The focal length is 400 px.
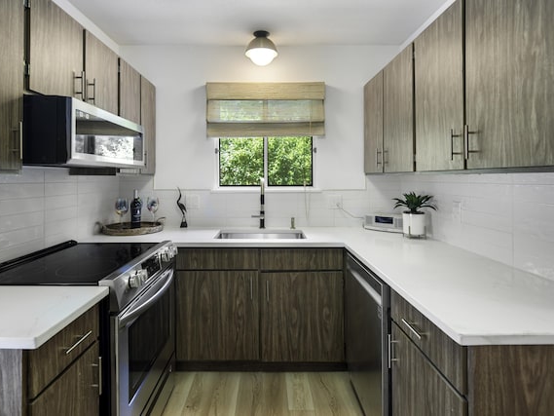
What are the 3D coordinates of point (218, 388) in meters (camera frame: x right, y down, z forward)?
(-0.37, 1.13, 2.49)

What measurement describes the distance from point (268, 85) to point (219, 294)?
5.46 feet

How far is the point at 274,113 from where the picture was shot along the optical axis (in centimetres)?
316

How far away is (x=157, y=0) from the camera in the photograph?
242 cm

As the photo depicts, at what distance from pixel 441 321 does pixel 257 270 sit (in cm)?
160

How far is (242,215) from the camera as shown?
10.7 feet

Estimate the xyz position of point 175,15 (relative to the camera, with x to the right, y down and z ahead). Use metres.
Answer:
(-0.67, -1.28, 2.64)

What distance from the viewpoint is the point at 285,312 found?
2.61 metres

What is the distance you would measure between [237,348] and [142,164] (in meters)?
1.35

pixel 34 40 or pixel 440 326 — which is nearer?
pixel 440 326

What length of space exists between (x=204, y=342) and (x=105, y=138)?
4.69 feet

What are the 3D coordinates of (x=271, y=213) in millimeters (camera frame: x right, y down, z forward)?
(-47, 48, 3261)

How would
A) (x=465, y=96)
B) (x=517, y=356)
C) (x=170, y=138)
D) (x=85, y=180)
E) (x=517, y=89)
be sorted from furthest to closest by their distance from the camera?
(x=170, y=138) → (x=85, y=180) → (x=465, y=96) → (x=517, y=89) → (x=517, y=356)

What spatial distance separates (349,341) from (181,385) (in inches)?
43.1

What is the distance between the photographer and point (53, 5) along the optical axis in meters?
1.78

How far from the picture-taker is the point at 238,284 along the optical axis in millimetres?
2603

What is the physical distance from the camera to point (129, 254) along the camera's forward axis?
2128 mm

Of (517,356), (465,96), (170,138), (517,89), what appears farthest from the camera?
(170,138)

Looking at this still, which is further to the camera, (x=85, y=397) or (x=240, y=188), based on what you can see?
(x=240, y=188)

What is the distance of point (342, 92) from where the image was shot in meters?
3.23

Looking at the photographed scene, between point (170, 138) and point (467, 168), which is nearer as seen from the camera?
point (467, 168)

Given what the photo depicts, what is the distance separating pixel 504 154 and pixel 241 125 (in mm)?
2180

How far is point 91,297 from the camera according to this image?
56.3 inches
